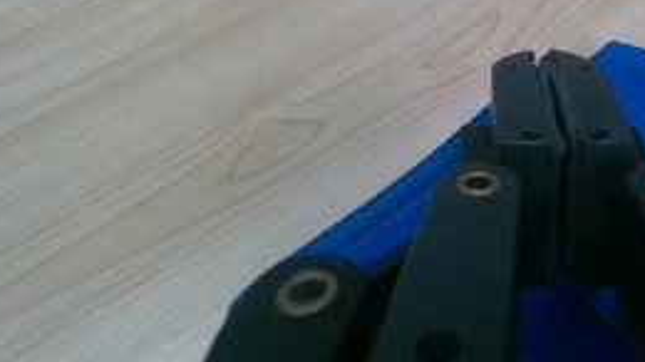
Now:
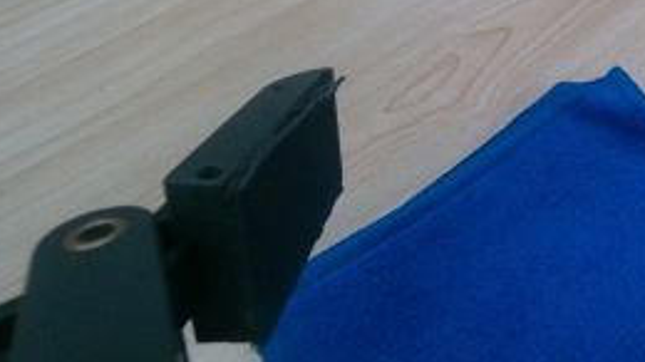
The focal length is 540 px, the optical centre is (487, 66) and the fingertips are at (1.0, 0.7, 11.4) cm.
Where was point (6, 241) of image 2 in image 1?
[21, 192]
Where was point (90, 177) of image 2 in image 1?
[110, 126]
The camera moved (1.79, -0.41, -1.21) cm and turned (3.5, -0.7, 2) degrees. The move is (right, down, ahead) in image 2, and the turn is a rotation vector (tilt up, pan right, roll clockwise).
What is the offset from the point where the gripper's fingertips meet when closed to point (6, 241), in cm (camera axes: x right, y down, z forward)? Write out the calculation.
Match in image 1: (21, 192)
Lens distortion: small
Without the rotation = (21, 192) rotated by (-3.5, 0.7, -2) degrees = (30, 242)
Shift in x = 30 - 6 = 24 px
Pixels from centre = 30 - 487 = -457 px
Depth = (focal length × move right - pixels from centre × move ahead) / shift = (540 × 1.79 - (-457) × (-1.21)) / 24 = (966.6 - 552.97) / 24 = 413.63 / 24 = 17.2 cm
Right of the camera ≈ -15.5 cm
Down from the camera ≈ 5.6 cm
Offset = (right, down, depth) - fingertips = (-15.5, 5.6, 17.2) - (1.0, 0.7, 11.4) = (-16.5, 4.9, 5.8) cm
Between the fingers? no
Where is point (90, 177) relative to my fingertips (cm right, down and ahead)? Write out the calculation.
Match in image 1: (110, 126)
Lens distortion: small
Without the rotation = (110, 126) rotated by (-3.5, 0.7, -2) degrees = (119, 172)
Shift in x = 119 - 90 = 29 px
Pixels from centre = 119 - 487 = -368 px
Depth = (focal length × move right - pixels from centre × move ahead) / shift = (540 × 1.79 - (-368) × (-1.21)) / 29 = (966.6 - 445.28) / 29 = 521.32 / 29 = 18.0 cm
Right of the camera ≈ -13.4 cm
Down from the camera ≈ 3.7 cm
Offset = (right, down, depth) - fingertips = (-13.4, 3.7, 18.0) - (1.0, 0.7, 11.4) = (-14.4, 3.0, 6.6) cm
Between the fingers? no
